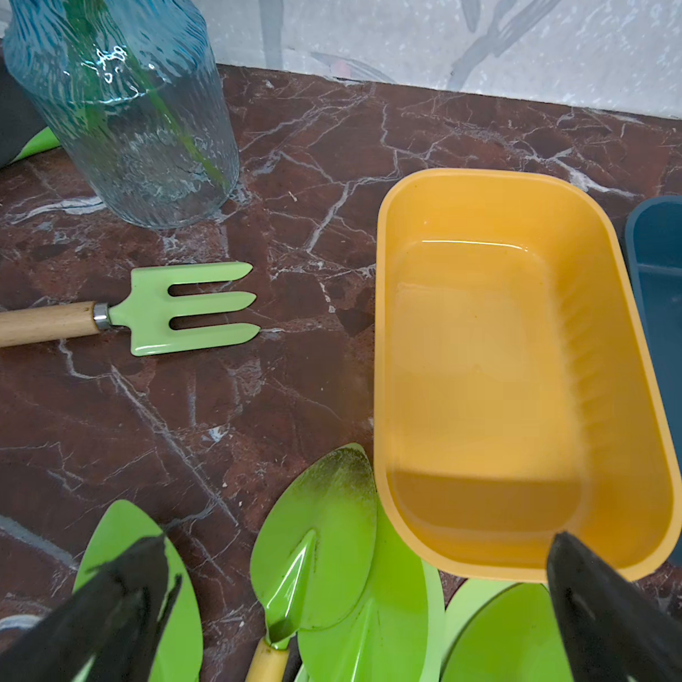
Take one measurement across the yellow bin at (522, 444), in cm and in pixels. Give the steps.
True size ~ 25.0 cm
Edges: (528, 174), (528, 581)
Size in the image = 581 - 174 = 407 px
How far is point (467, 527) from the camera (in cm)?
24.8
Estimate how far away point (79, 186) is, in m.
0.336
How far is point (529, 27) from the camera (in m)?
0.386
